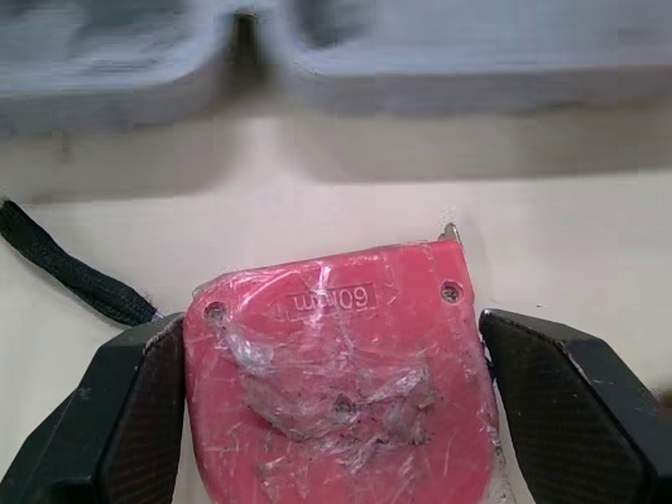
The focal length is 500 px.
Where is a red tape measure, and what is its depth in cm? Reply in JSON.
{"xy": [345, 414], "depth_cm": 8.7}
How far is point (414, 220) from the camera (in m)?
0.112
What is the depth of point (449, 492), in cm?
8.5
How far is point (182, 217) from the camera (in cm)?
11.1
